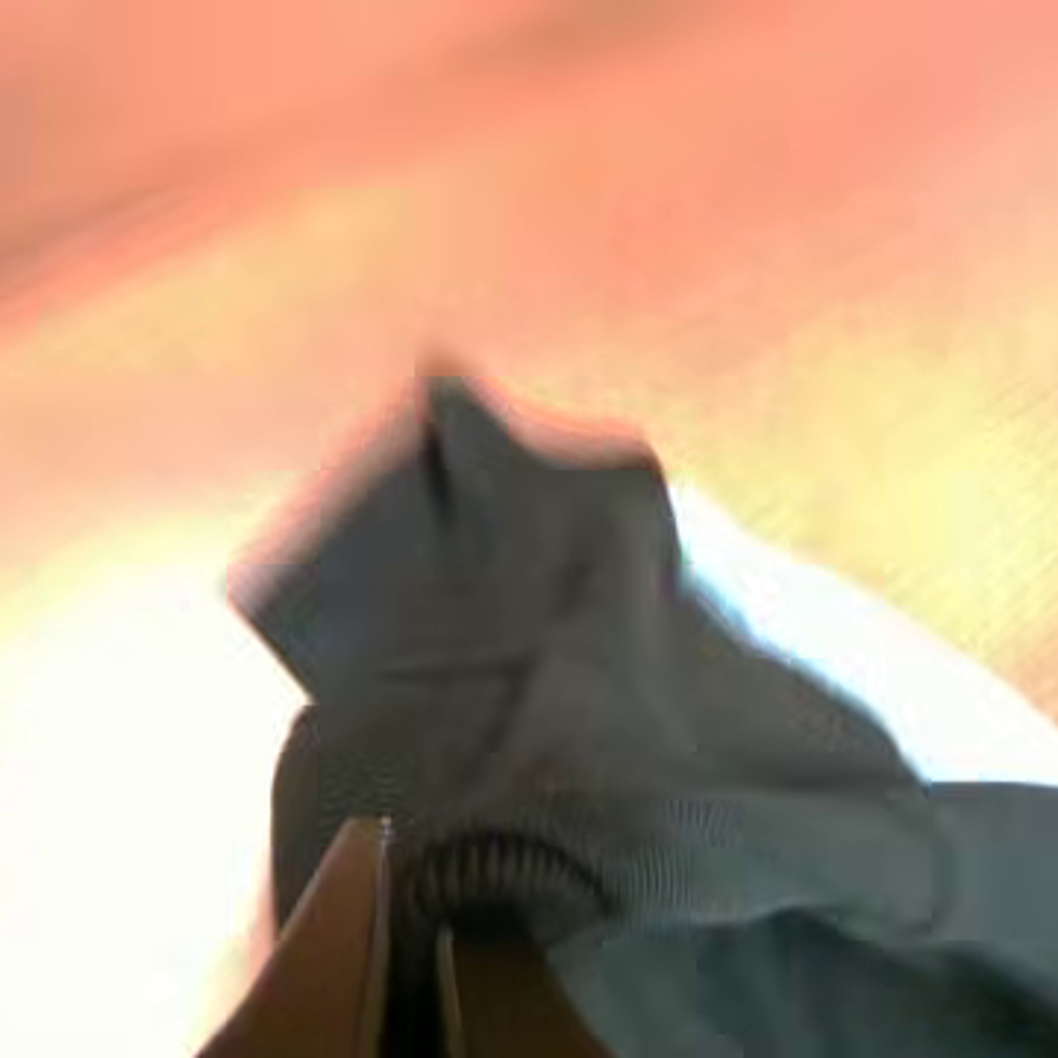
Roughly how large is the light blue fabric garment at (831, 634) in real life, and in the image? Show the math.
True size ~ 17.9 cm
Opposite edges: (675, 523), (1039, 783)
Size in the image = sqrt((1039 - 675)**2 + (783 - 523)**2) = 447 px
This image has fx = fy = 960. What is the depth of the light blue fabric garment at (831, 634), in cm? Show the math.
Depth = focal length * true size / size in the image = 960 * 17.9 / 447 = 38.4 cm
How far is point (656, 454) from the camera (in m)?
0.420
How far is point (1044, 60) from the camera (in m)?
0.548
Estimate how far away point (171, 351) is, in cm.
41.1
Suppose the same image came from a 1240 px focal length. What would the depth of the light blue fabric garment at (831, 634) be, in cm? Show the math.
Depth = focal length * true size / size in the image = 1240 * 17.9 / 447 = 49.7 cm
